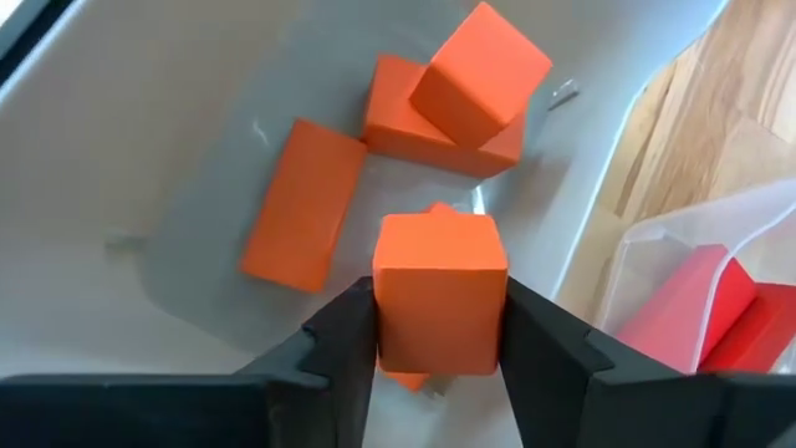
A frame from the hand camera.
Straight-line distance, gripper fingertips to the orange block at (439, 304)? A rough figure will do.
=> I'd put it at 2 centimetres.
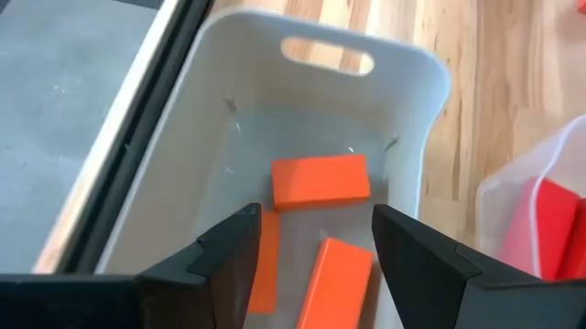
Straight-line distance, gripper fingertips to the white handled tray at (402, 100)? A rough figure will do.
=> I'd put it at 12 centimetres.
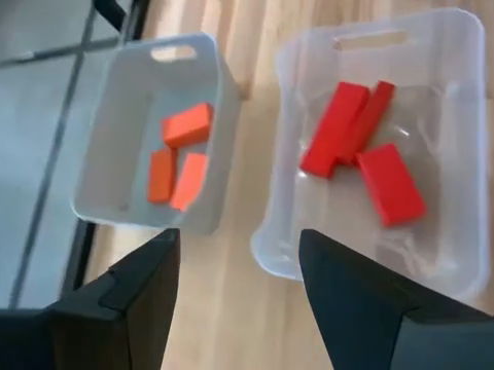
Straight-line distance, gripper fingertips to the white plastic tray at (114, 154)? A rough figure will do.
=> I'd put it at 31 centimetres.
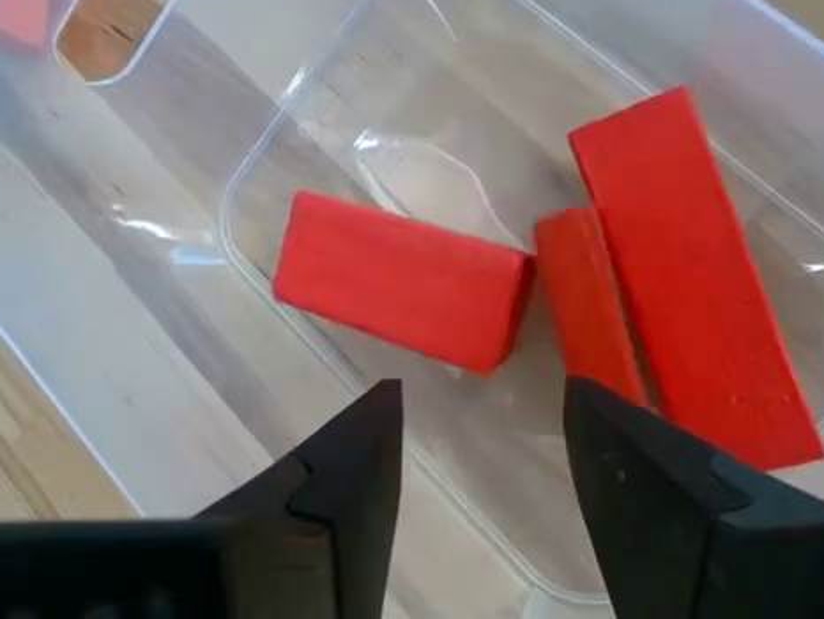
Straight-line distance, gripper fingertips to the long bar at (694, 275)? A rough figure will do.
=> I'd put it at 6 centimetres.
